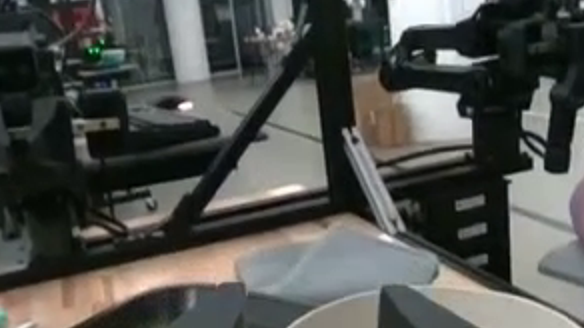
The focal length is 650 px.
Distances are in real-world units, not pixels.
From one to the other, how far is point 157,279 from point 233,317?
0.63m

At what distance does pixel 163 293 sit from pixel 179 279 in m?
0.07

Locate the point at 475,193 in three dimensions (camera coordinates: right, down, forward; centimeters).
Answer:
(25.3, 4.1, 91.7)

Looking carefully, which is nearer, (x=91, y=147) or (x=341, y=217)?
(x=91, y=147)

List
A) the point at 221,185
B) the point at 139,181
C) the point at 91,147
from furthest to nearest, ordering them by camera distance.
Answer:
1. the point at 139,181
2. the point at 221,185
3. the point at 91,147

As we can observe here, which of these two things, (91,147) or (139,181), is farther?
(139,181)

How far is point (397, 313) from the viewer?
0.10 metres

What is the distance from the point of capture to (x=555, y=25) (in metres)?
0.77

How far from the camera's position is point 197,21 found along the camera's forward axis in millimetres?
4824

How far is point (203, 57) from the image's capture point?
4860mm

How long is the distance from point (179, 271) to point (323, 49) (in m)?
0.32

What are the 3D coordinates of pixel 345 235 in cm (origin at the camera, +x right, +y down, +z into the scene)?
(5.2, 7.1, 64.9)

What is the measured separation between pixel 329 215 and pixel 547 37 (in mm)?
333

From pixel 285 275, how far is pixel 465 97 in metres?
0.43

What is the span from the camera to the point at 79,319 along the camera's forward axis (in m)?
0.62

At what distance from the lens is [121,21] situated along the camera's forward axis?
4.63 m

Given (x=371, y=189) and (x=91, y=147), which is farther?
(x=371, y=189)

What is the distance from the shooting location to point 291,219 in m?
0.83

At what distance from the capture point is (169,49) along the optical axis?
4.77 metres

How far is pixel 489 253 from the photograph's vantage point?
3.074 feet

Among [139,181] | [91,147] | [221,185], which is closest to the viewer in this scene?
[91,147]

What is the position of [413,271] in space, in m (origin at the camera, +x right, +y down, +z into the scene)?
(0.105, 0.094, 0.570)

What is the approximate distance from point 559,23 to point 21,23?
22.83 inches
